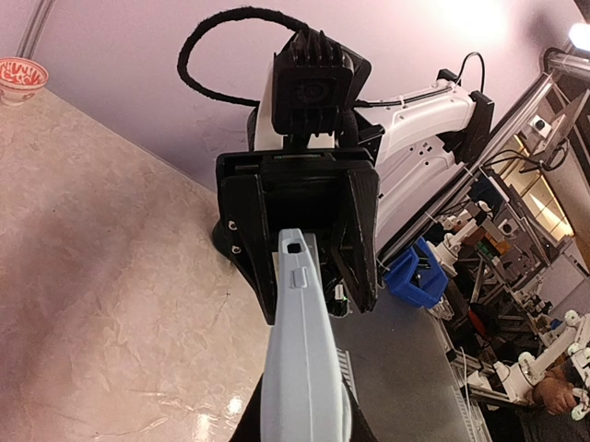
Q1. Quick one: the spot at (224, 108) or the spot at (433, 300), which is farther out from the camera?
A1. the spot at (433, 300)

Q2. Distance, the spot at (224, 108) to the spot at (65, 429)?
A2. roughly 59.5 cm

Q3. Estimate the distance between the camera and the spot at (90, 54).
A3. roughly 53.1 cm

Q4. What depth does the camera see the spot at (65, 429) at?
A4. roughly 18.1 cm

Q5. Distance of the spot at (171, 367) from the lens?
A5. roughly 30.1 cm

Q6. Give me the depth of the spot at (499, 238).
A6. roughly 78.7 cm

